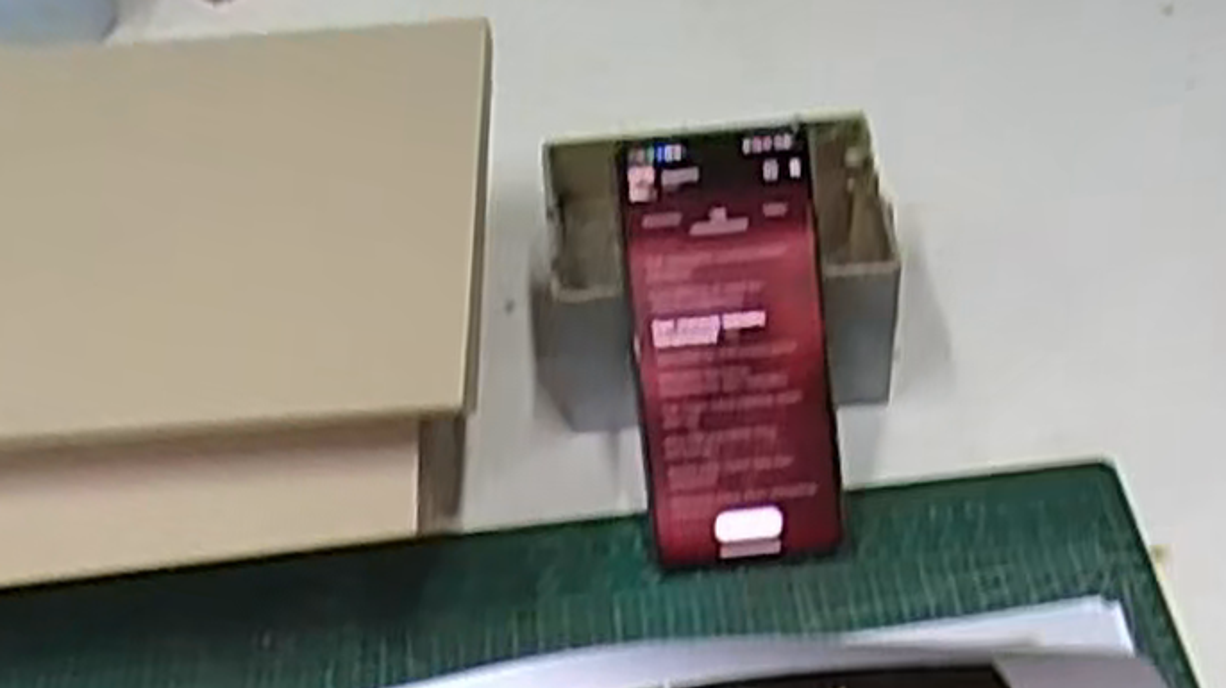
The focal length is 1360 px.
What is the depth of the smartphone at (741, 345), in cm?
51.4
